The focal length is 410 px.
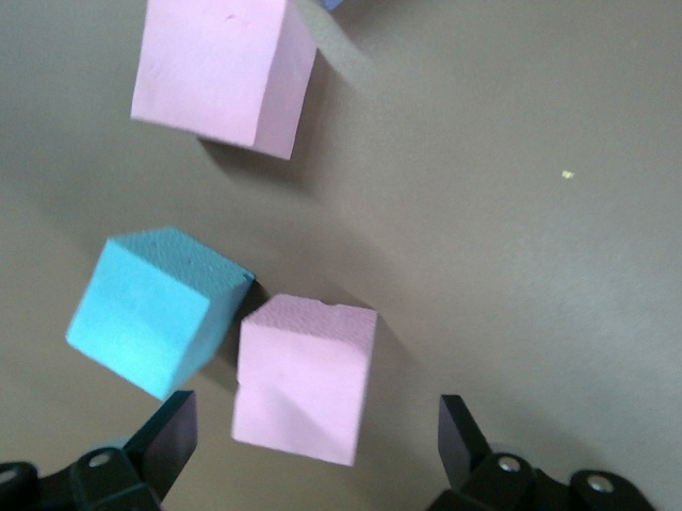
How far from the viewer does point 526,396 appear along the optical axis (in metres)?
0.24

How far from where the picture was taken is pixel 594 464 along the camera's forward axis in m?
0.24

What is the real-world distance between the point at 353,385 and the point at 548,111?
0.17 metres

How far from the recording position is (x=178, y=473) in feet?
0.45

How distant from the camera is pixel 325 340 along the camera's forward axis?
185 millimetres

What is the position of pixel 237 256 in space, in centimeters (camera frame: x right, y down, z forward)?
(-6.4, -0.2, 24.8)

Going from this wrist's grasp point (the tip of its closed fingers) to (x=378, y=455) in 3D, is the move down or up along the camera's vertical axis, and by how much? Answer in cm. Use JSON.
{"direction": "down", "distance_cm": 5.9}

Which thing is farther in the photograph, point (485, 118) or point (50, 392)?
point (50, 392)

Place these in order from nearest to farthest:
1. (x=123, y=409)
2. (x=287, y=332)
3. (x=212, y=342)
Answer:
(x=287, y=332), (x=212, y=342), (x=123, y=409)

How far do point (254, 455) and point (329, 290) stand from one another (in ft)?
0.41

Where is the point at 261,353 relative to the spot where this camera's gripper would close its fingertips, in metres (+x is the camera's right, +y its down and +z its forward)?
(-0.028, -0.019, 0.026)

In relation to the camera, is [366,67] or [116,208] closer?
[366,67]

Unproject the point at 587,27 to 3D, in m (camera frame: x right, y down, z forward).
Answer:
(0.120, -0.115, 0.202)

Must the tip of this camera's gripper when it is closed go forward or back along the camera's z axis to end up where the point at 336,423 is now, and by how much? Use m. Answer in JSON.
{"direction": "forward", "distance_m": 0.026}

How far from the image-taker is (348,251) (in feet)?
0.78

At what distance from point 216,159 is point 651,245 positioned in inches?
9.51

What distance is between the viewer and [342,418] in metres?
0.19

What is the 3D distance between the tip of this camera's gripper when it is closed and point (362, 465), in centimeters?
11.8

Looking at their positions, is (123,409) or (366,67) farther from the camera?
(123,409)

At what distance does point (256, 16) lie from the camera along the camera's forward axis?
0.550ft

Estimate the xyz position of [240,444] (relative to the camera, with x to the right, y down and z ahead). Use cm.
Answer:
(-6.8, 12.1, 27.0)

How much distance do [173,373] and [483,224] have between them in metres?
0.18

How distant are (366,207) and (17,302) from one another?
244 mm

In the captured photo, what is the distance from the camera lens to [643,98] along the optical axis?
20.3 cm

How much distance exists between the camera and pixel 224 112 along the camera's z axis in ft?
0.58

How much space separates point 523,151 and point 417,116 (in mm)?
59

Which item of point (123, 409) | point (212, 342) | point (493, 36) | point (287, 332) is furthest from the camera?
point (123, 409)
